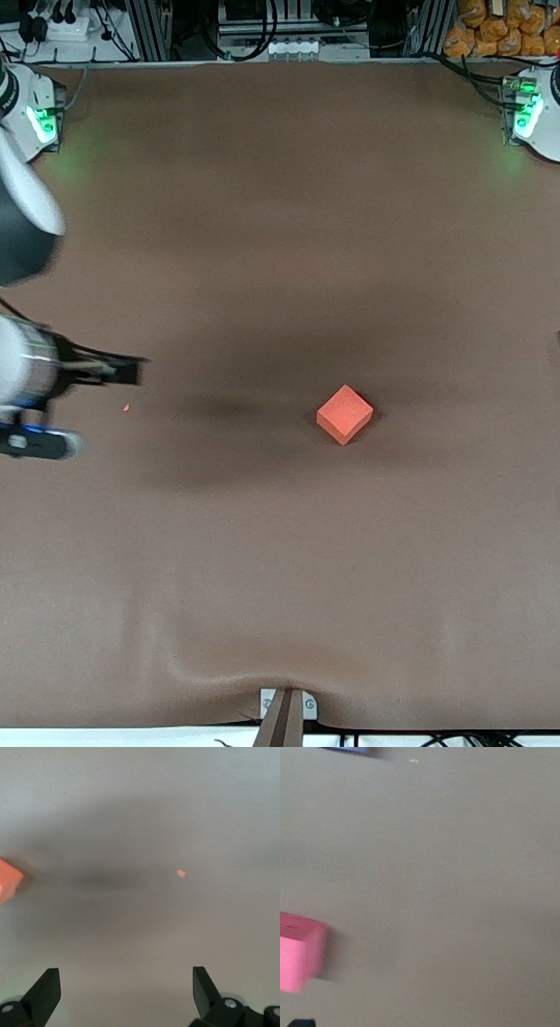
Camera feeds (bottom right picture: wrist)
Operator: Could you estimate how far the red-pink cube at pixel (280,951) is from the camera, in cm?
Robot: 48.5 cm, roughly.
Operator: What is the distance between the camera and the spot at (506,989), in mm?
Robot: Depth: 516 mm.
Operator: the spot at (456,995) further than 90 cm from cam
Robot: No.
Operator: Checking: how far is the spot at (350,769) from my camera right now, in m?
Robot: Roughly 0.485 m.
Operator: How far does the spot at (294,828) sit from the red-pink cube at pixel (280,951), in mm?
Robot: Somewhere around 131 mm.
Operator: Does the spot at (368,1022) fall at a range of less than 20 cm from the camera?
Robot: No.
